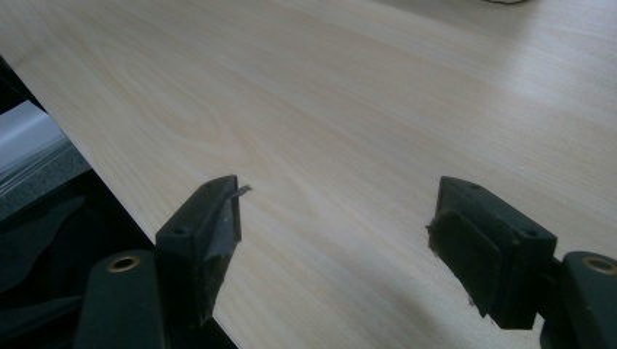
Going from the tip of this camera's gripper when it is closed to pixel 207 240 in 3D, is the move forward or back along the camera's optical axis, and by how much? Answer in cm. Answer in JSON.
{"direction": "back", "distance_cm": 3.8}

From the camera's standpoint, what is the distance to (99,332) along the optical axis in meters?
0.050

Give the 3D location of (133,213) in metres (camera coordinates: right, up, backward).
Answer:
(-0.094, -0.021, -0.169)

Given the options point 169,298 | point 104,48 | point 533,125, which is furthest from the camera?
point 104,48

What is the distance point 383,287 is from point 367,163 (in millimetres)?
63

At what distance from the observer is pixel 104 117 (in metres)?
0.216

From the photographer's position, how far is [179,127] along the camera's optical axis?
0.200 m

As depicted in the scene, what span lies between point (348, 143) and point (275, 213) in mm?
55

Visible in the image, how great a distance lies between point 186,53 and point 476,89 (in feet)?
0.676

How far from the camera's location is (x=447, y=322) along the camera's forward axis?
12.0 cm

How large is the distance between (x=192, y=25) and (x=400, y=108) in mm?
193

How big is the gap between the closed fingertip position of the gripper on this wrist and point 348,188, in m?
0.048

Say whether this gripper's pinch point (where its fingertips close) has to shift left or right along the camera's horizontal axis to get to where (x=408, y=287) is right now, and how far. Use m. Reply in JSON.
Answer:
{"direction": "right", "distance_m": 0.032}

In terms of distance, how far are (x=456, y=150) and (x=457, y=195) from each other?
0.087 metres

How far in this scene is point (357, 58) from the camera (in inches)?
8.35

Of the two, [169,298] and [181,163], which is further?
[181,163]

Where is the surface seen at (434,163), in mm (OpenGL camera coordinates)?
(64, 5, -159)

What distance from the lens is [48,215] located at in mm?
231

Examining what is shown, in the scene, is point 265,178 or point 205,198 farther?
point 265,178

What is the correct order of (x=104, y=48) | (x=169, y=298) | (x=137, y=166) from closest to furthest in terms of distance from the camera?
1. (x=169, y=298)
2. (x=137, y=166)
3. (x=104, y=48)

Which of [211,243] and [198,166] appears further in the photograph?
[198,166]

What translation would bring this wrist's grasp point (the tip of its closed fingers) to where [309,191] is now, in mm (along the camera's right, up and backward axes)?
(-8, -2, -48)

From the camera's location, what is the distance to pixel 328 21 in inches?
9.47

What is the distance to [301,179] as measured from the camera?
16.5 cm

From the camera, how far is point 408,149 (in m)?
0.166

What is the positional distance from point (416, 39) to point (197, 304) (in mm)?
212

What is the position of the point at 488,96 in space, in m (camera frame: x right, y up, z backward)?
(0.102, 0.044, -0.178)
